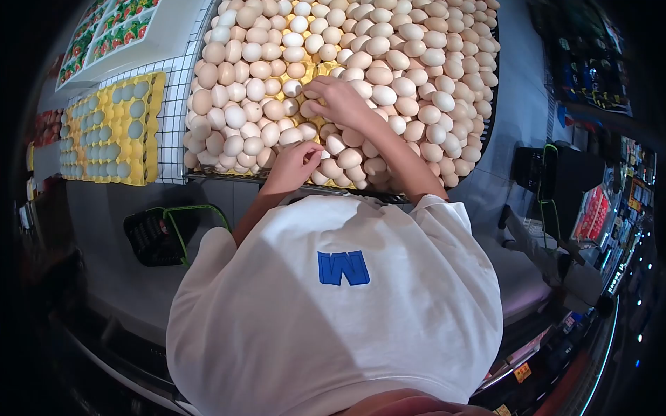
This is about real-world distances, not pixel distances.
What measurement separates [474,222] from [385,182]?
6.075ft

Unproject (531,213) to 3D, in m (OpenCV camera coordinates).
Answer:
(2.375, 0.051, 1.754)

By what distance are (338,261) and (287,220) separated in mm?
84

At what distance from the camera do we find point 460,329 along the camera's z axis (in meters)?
0.159

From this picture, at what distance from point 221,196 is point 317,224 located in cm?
130.2

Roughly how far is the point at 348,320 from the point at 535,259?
2.336 meters

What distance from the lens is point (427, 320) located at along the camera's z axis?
0.564 ft

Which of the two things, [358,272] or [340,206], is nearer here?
[358,272]

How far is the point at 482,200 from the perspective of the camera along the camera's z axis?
1659mm

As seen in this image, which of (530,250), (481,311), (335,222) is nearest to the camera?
(481,311)

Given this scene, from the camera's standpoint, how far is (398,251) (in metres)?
0.245

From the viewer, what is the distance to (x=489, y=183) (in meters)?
1.596

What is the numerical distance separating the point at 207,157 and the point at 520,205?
8.453 feet

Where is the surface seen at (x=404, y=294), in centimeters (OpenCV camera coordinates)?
(7.2, 8.7, 19.5)

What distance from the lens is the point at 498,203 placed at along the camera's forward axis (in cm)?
167.2

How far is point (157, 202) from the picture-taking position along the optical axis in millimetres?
1234

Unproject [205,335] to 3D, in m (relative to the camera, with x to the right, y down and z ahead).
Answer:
(-0.111, 0.108, 0.136)

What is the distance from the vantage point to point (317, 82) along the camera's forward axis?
31.5cm

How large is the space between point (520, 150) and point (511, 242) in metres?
1.040

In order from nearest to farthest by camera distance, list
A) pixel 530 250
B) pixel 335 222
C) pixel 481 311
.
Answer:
pixel 481 311, pixel 335 222, pixel 530 250

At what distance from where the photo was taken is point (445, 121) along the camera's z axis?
387 mm

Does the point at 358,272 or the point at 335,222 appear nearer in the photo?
the point at 358,272
